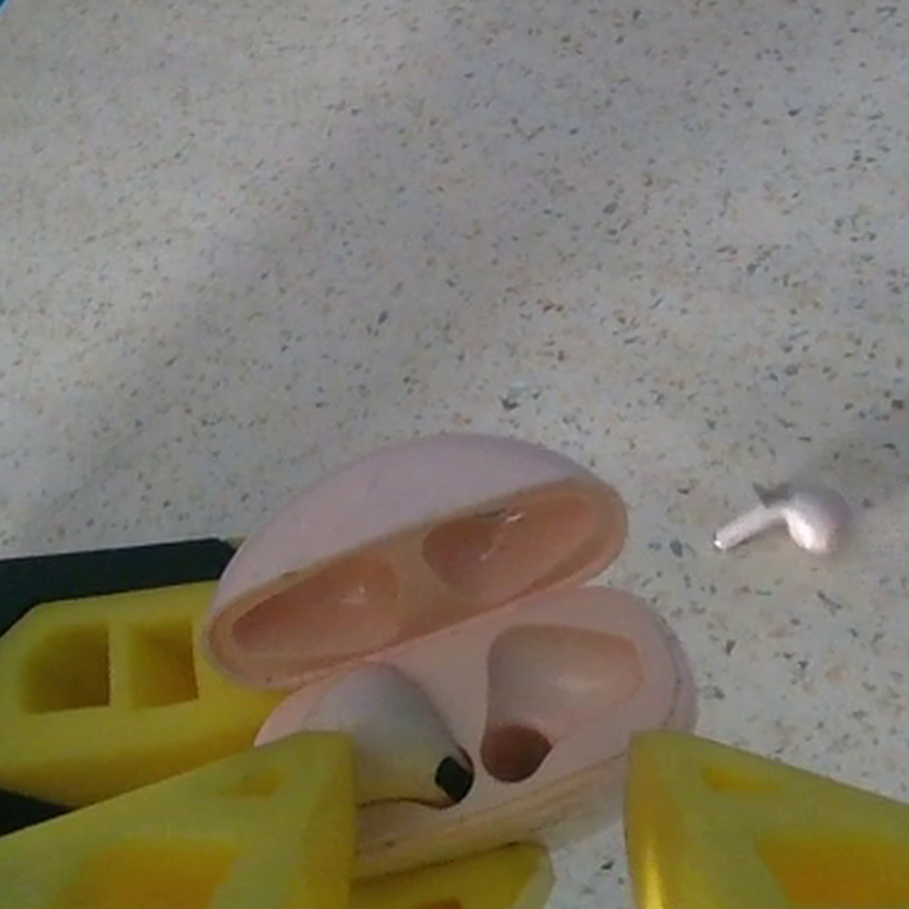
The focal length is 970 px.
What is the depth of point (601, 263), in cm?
30.7
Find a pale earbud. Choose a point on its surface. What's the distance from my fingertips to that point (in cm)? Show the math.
Where the fingertips would meet: at (487, 779), depth ≈ 9.3 cm
Pale earbud: at (411, 757), depth ≈ 9.6 cm
Ahead = object depth − fingertip depth = 9.6 − 9.3 = 0.3 cm
Right of the fingertips ≈ -0.7 cm
Down from the fingertips ≈ -0.1 cm
Total distance = √(ahead² + right² + down²) = √(0.3² + (-0.7)² + (-0.1)²) = 0.8 cm
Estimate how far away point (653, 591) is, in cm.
25.4
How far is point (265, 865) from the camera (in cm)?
6.6
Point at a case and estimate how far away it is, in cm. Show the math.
Location: (438, 559)
Edges: (356, 464), (545, 842)
Size in the image = √((545 − 356)² + (842 − 464)²) = 423 px
Actual size ≈ 4.5 cm
Distance from the camera = focal length × actual size / size in the image = 970 × 4.5 / 423 = 10.3 cm
